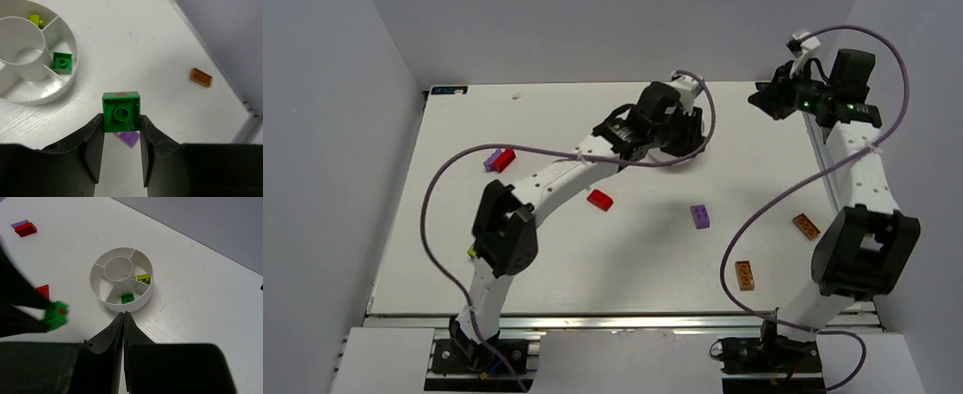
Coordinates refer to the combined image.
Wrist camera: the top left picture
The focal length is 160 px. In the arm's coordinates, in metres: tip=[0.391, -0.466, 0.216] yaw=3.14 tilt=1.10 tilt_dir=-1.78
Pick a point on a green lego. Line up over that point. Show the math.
Green lego: pixel (121, 111)
Where the gripper would land: (122, 118)
Gap right in the picture ≈ -0.005 m
Gap up in the picture ≈ 0.005 m
Picture right, in the arm's axes = (cos(yaw), sin(yaw)) = (cos(3.14), sin(3.14)) = (-1.000, 0.002)
Picture up, in the arm's axes = (-sin(yaw), cos(yaw)) = (-0.002, -1.000)
Move = gap right × picture right + gap up × picture up = -0.005 × (-1.000, 0.002) + 0.005 × (-0.002, -1.000) = (0.005, -0.005) m
New position = tip + move = (0.391, -0.466) + (0.005, -0.005) = (0.396, -0.471) m
Length of the move = √(0.005² + (-0.005)²) = 0.007 m
Already lined up (within 0.02 m)? 0.007 < 0.02, so yes
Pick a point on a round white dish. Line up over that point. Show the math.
Round white dish: pixel (53, 93)
Where the gripper would land: (122, 118)
Gap right in the picture ≈ -0.070 m
Gap up in the picture ≈ 0.043 m
Picture right, in the arm's axes = (cos(yaw), sin(yaw)) = (cos(3.14), sin(3.14)) = (-1.000, 0.002)
Picture up, in the arm's axes = (-sin(yaw), cos(yaw)) = (-0.002, -1.000)
Move = gap right × picture right + gap up × picture up = -0.070 × (-1.000, 0.002) + 0.043 × (-0.002, -1.000) = (0.070, -0.043) m
New position = tip + move = (0.391, -0.466) + (0.070, -0.043) = (0.461, -0.509) m
Length of the move = √(0.070² + (-0.043)²) = 0.082 m
Already lined up (within 0.02 m)? 0.082 ≥ 0.02, so no
